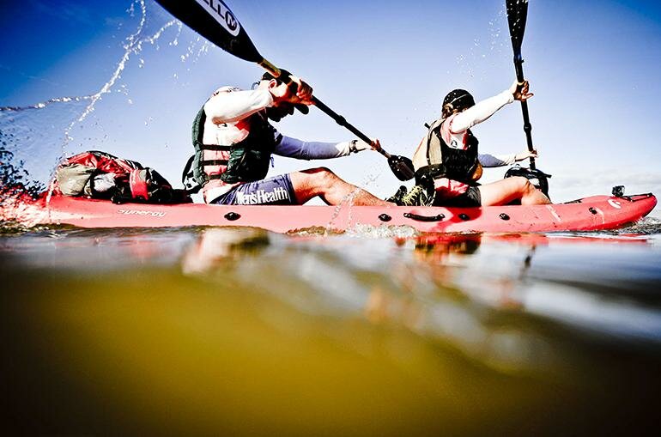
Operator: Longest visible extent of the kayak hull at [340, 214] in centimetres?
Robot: 365 centimeters.
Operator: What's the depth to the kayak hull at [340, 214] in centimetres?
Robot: 223 centimeters.
